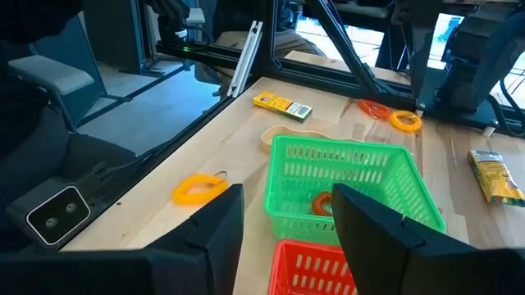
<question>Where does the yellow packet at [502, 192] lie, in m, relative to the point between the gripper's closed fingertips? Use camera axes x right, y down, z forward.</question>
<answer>(0.259, 0.034, 0.193)</answer>
